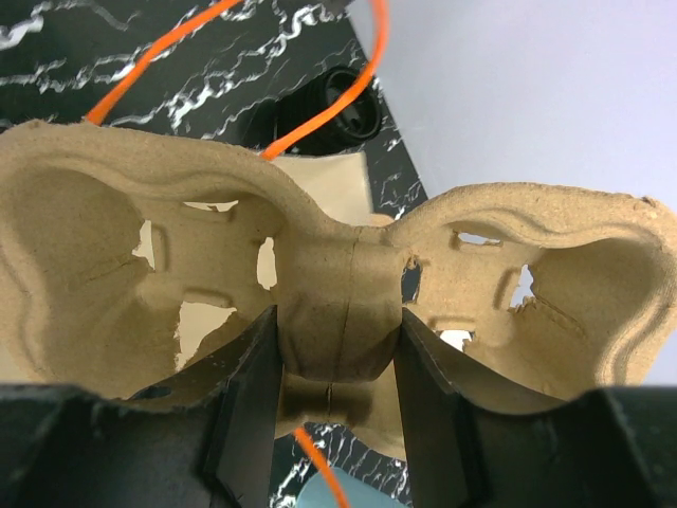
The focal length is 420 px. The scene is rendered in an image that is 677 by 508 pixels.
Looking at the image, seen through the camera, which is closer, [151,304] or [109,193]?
[109,193]

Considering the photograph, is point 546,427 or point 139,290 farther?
point 139,290

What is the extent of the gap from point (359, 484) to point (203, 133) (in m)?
0.472

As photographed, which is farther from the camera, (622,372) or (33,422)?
(622,372)

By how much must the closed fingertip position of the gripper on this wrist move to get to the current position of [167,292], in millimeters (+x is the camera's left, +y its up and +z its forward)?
(67, 6, 13)

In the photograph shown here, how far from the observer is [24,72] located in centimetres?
33.7

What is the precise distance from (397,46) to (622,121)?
30.4cm

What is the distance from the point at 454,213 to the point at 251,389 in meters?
0.068

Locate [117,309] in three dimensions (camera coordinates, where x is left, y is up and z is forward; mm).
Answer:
(83, -19, 152)

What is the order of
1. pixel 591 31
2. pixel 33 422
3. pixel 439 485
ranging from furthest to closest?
pixel 591 31 → pixel 439 485 → pixel 33 422

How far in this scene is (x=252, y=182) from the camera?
0.104 meters

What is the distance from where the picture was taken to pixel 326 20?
0.562 m

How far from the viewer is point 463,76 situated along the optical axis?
1.820 ft

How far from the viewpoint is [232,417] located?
0.075 m

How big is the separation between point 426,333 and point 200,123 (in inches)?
16.02

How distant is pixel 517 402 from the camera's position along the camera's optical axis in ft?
0.213

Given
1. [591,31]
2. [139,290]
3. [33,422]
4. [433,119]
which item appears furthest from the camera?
[433,119]

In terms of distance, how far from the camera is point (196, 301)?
16.4 centimetres

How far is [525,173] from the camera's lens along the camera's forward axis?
1.944 feet

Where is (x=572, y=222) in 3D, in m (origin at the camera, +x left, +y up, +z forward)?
(-0.063, 0.010, 0.113)

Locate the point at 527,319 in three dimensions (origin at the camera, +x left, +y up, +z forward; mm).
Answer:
(-75, -25, 168)

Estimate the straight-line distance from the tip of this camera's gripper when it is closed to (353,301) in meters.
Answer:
0.032

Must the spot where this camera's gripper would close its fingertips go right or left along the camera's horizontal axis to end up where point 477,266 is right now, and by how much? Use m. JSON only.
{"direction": "right", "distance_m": 0.053}

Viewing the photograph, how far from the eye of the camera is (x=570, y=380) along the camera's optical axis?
0.149 meters

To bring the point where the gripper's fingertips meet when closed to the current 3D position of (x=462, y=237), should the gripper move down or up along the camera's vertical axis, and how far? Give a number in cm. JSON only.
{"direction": "up", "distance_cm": 2.7}

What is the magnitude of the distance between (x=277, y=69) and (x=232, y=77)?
0.068 meters

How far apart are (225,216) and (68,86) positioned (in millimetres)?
319
